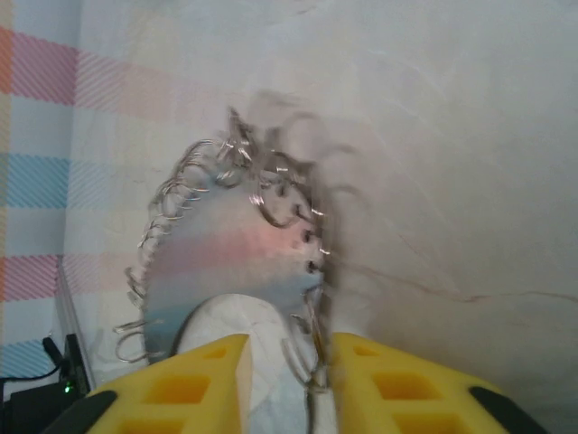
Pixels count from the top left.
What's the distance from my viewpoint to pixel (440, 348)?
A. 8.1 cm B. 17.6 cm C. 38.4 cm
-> A. 8.1 cm
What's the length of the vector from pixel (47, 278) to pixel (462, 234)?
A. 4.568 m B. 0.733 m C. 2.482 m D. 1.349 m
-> B. 0.733 m
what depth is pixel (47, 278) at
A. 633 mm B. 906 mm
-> A. 633 mm
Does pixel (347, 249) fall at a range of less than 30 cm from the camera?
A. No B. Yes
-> B. Yes
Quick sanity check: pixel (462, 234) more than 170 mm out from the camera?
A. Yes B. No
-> B. No
